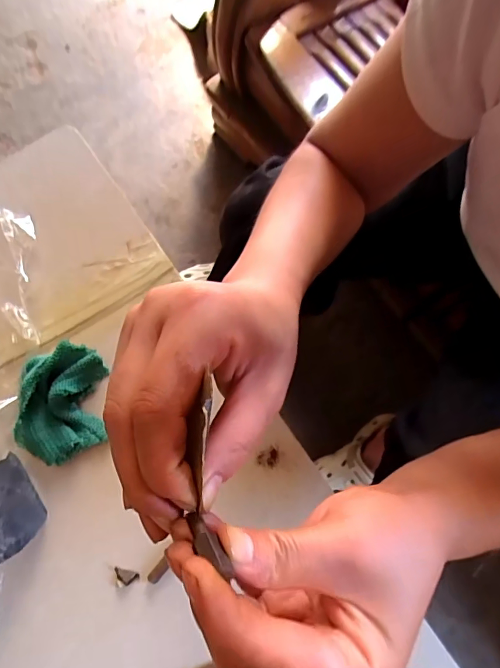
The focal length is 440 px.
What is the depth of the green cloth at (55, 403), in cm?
44.3
